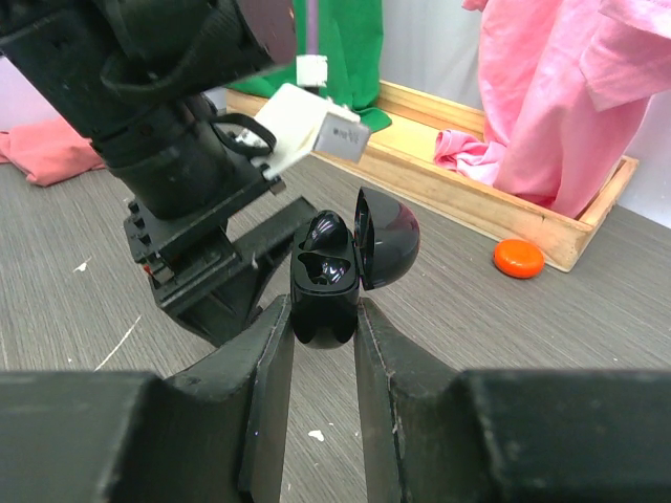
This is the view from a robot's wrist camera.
Q1. Say which is more distant from the camera: pixel (571, 188) or pixel (301, 111). Answer in a sentence.
A1. Pixel (571, 188) is further away.

Q2. Estimate how far from the lens pixel (49, 167) is. Answer in a sentence.
A2. The depth is 495 mm.

Q3. Based on this photo, what's the distance between pixel (307, 152) and pixel (445, 176)? Tell me briefly.
A3. Best guess: 279 mm.

